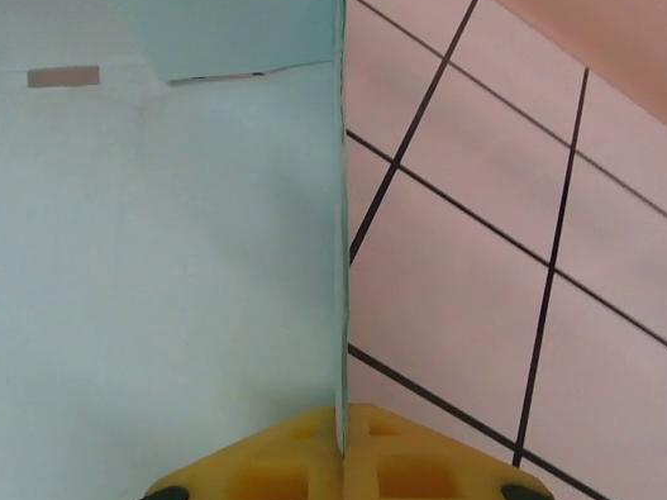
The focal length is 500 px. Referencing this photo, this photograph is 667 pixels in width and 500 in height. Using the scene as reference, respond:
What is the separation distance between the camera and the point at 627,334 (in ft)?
0.867

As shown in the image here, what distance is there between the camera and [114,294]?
5.82 inches

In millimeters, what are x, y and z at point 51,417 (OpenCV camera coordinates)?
(-80, 47, 140)

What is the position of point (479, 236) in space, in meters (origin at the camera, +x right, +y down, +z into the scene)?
(0.073, -0.007, 0.253)

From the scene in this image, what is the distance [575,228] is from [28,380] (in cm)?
27.2

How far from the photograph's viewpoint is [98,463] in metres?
0.136

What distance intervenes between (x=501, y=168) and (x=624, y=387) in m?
0.129

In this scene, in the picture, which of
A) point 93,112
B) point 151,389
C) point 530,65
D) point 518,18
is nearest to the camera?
point 151,389

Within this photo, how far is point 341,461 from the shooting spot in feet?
0.228

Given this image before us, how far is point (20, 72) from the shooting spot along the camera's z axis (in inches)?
6.56

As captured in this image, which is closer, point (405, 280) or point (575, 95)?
point (405, 280)

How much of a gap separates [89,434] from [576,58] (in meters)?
0.397

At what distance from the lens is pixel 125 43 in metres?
0.171

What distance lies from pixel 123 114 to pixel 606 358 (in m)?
0.245

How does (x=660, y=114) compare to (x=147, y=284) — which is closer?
(x=147, y=284)

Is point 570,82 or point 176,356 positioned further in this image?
point 570,82

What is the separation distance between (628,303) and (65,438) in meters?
0.276

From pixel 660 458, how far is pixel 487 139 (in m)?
0.183

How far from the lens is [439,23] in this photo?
32.2 cm

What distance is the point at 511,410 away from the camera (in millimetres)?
215

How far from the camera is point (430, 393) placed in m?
0.203

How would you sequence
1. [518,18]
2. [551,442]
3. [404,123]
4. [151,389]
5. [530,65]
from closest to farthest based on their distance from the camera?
[151,389] → [551,442] → [404,123] → [530,65] → [518,18]

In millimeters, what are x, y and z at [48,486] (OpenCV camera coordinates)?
(-77, 64, 133)
